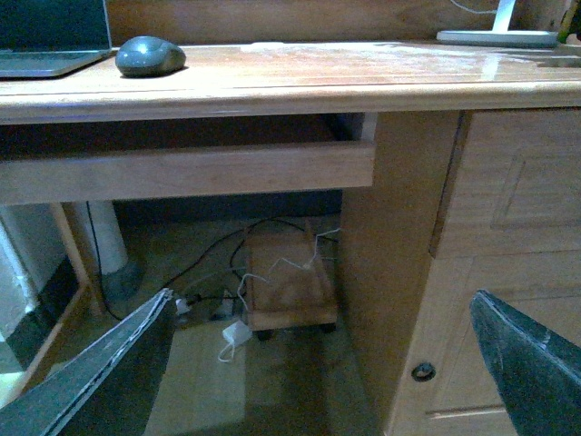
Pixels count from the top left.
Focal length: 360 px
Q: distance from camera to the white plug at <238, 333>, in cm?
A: 106.6
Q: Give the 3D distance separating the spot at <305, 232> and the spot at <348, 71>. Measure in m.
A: 1.013
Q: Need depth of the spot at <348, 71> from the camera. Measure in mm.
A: 411
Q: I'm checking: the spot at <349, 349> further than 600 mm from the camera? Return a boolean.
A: True
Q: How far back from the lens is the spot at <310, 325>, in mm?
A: 1091
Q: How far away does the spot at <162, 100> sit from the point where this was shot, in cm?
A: 32.9
